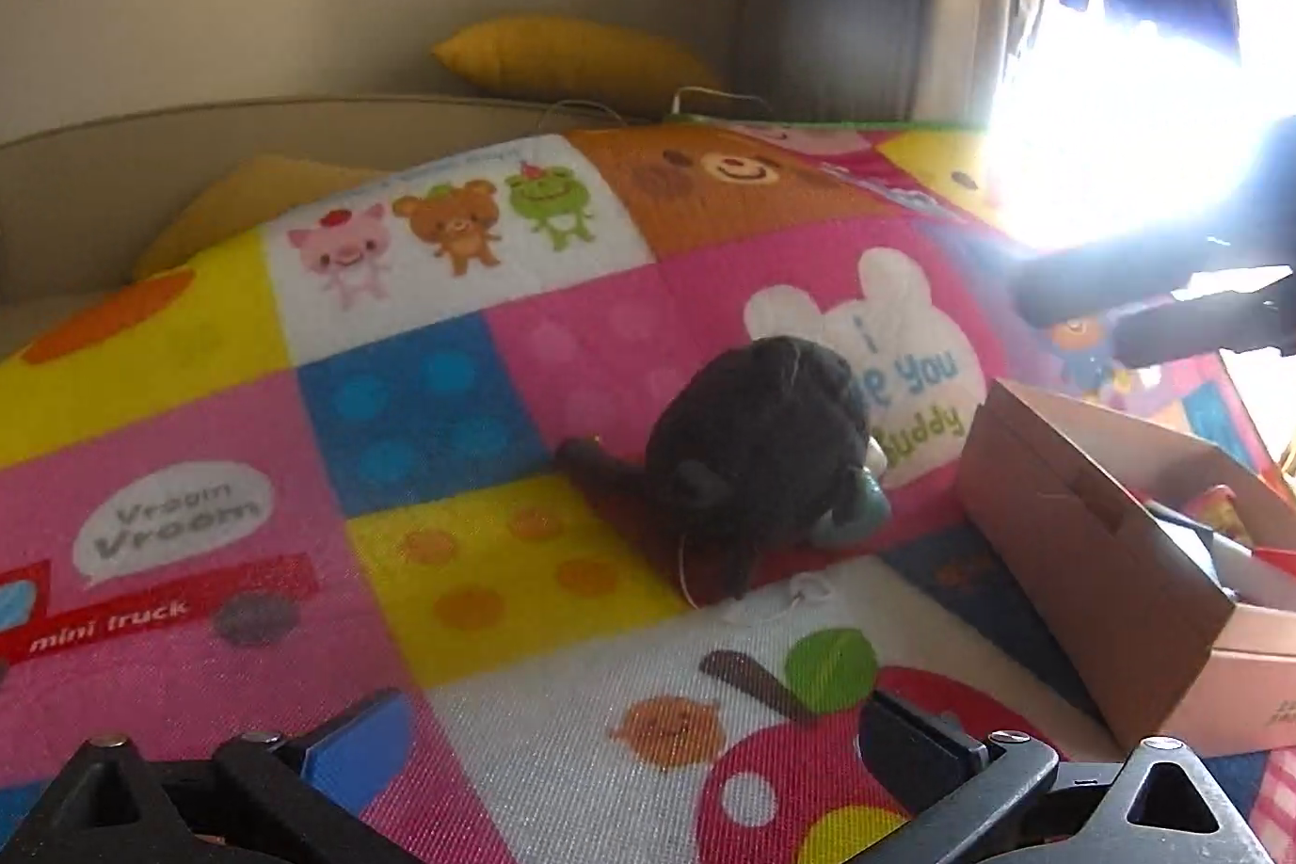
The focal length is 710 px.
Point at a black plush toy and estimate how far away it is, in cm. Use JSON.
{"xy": [759, 453], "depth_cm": 23.1}
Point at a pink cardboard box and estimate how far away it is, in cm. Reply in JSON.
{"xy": [1128, 589], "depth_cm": 20.7}
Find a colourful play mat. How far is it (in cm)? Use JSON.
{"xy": [479, 561], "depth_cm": 24.6}
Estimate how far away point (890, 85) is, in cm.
62.6
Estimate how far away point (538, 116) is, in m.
0.859
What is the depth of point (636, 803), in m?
0.166
